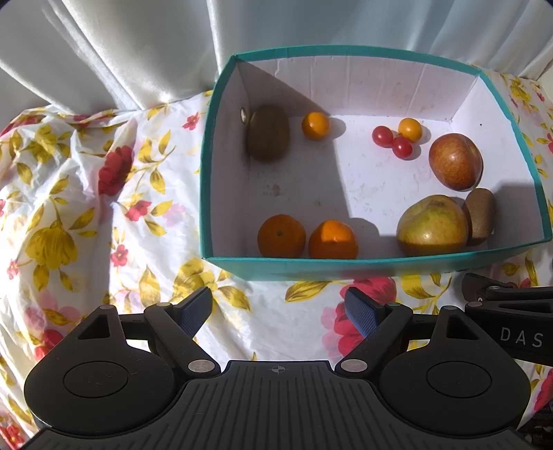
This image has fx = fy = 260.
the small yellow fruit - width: 0.032 metres
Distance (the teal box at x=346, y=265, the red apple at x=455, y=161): 0.184 metres
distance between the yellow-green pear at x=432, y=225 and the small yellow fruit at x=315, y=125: 0.163 metres
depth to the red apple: 0.216 metres
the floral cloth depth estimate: 0.300 metres
